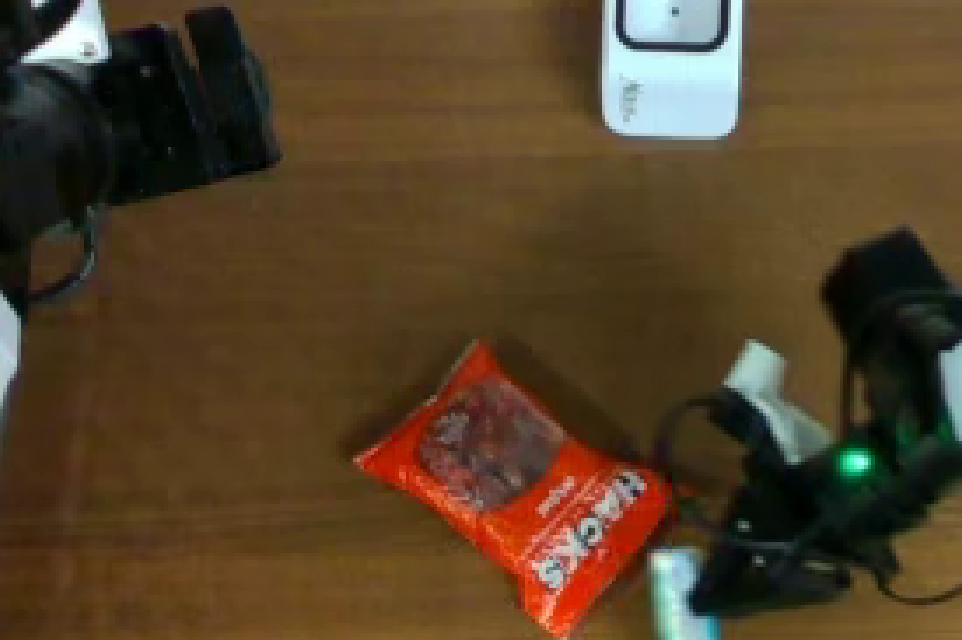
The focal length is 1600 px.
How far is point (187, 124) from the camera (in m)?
0.65
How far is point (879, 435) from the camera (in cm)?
80.3
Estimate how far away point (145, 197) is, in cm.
65.8
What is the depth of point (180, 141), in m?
0.65
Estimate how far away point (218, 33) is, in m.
0.66
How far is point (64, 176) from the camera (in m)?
0.58
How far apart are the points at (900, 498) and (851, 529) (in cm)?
3.1
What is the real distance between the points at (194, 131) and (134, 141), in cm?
2.4
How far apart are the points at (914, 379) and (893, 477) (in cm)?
9.5
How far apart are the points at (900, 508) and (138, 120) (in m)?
0.40
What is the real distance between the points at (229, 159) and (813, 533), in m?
0.33
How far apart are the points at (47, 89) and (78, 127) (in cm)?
1.7
